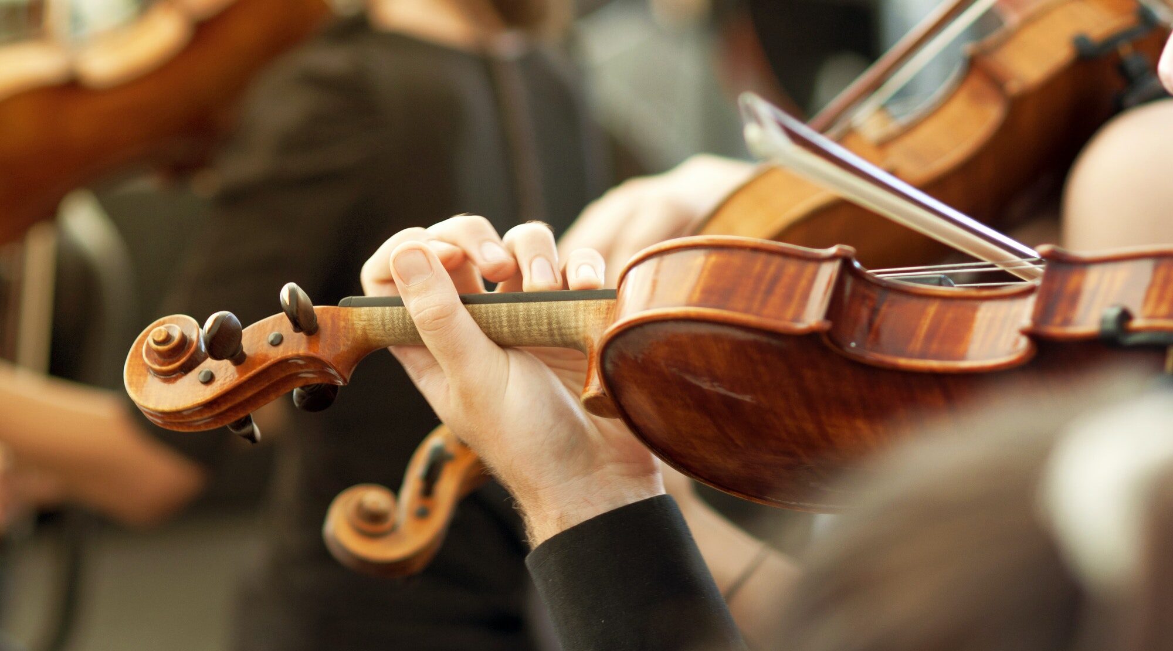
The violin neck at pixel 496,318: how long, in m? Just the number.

0.13

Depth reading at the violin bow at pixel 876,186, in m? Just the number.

0.79

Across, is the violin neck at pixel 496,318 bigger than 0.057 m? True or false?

False.

